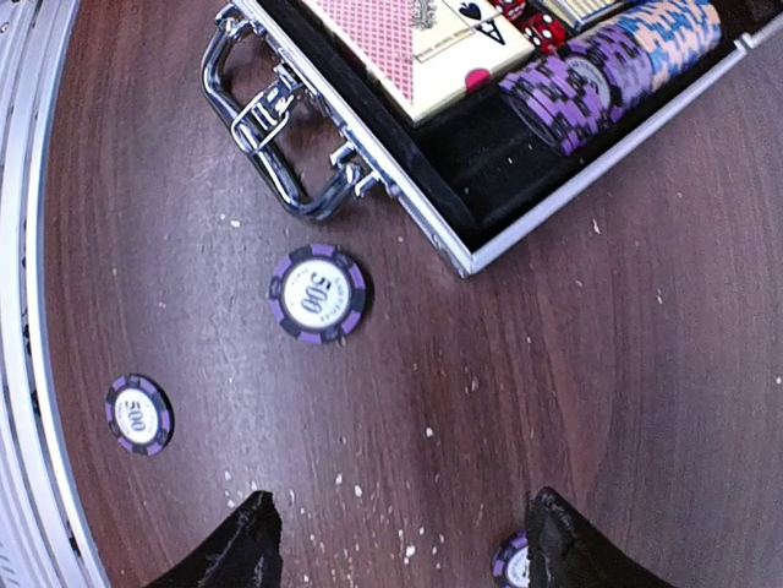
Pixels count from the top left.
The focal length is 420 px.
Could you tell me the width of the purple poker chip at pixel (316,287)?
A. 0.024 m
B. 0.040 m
B. 0.040 m
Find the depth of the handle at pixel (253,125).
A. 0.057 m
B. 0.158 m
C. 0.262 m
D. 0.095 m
B. 0.158 m
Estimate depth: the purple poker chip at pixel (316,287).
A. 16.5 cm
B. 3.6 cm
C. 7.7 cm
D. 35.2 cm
A. 16.5 cm
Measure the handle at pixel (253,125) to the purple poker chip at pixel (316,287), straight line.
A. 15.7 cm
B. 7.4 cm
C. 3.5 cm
B. 7.4 cm
